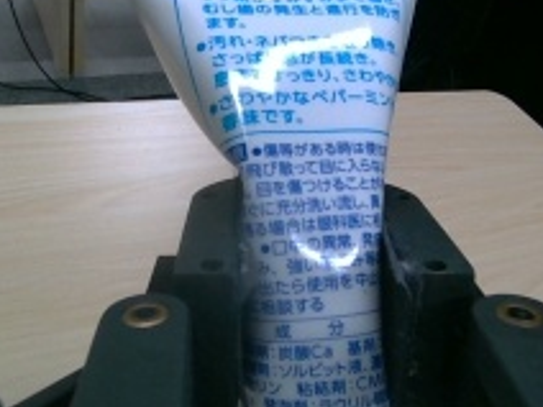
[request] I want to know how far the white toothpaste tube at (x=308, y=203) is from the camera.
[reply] 8.5 centimetres
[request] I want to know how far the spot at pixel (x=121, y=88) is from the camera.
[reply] 152.6 centimetres
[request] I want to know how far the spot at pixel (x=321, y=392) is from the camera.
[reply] 8.1 centimetres
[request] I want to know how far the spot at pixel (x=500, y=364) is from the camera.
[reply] 6.3 centimetres
